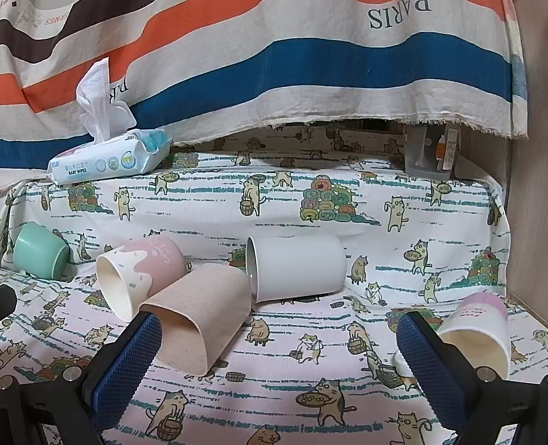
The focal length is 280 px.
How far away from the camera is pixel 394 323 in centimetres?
28.6

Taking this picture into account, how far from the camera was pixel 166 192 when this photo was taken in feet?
1.237

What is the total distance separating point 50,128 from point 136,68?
0.221 meters

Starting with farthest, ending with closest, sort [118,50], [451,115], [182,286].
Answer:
[118,50] → [451,115] → [182,286]

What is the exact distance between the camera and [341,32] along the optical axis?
304mm

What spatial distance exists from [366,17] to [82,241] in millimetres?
576

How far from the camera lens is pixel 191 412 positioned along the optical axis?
6.81 inches

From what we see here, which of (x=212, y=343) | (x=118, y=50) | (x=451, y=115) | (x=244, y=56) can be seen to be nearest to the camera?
(x=212, y=343)

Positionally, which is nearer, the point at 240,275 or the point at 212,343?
the point at 212,343

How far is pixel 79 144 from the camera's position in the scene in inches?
17.54

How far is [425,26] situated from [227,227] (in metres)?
0.370

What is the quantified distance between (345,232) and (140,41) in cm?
46.2

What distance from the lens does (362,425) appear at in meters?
0.158

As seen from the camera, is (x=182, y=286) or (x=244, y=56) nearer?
(x=182, y=286)

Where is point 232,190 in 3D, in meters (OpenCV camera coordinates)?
(-0.055, -0.043, 0.372)

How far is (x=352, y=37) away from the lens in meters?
0.316

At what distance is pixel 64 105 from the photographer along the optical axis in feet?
1.291

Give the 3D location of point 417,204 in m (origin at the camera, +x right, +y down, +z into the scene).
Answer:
(0.200, -0.027, 0.361)

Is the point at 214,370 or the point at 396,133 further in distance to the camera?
the point at 396,133

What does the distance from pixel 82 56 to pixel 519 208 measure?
76.4 centimetres

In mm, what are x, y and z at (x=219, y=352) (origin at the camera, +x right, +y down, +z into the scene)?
(-47, 111, 222)

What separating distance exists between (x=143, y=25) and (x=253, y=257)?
0.444m

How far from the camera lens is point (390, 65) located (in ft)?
1.097
